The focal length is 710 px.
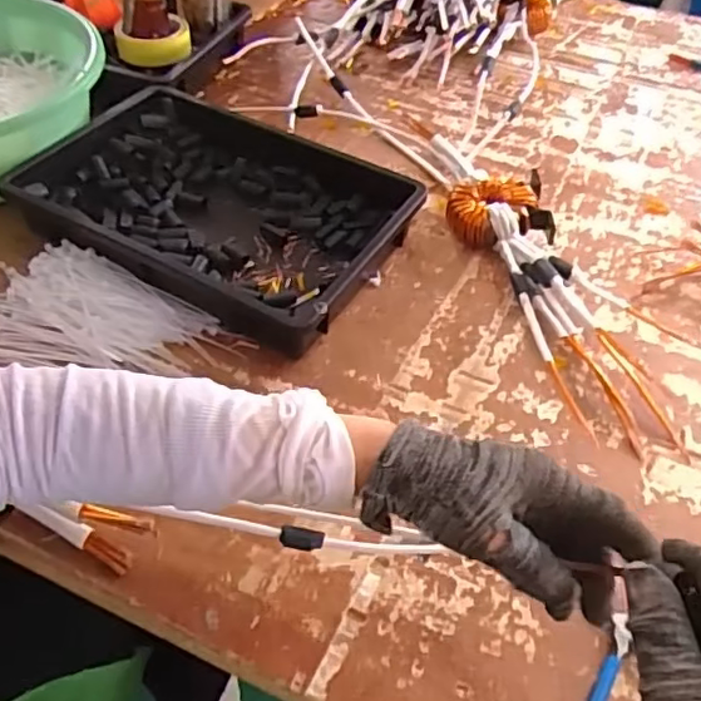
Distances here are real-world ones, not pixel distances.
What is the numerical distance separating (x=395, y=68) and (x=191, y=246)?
47.1 centimetres

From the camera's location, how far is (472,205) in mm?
741

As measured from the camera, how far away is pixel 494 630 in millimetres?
491

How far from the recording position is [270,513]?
0.497 metres

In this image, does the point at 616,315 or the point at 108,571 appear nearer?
the point at 108,571

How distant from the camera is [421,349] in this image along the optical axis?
662 mm

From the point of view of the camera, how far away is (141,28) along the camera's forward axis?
35.42 inches

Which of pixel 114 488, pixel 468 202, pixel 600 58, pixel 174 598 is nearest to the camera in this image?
pixel 114 488

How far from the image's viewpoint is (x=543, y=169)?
0.858m

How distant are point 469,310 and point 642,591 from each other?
0.418 metres

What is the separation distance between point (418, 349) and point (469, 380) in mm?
56

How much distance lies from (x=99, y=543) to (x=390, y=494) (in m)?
0.260

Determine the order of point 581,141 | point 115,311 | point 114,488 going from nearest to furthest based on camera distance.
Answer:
point 114,488 < point 115,311 < point 581,141

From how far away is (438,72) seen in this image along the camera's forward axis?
3.334ft

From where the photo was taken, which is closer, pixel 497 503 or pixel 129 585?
pixel 497 503

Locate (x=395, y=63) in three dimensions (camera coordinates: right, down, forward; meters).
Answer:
(0.065, -0.411, 1.013)

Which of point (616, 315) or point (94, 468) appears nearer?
point (94, 468)

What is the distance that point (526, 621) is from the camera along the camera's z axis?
1.630ft

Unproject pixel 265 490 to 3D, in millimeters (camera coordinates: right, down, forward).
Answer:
(-46, 75, 384)

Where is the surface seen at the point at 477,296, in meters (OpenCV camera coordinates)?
(0.127, -0.054, 0.714)

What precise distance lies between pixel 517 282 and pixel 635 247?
18.7 centimetres

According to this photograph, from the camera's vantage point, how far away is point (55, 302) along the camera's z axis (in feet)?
2.146

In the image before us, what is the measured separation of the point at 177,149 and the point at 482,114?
0.397m
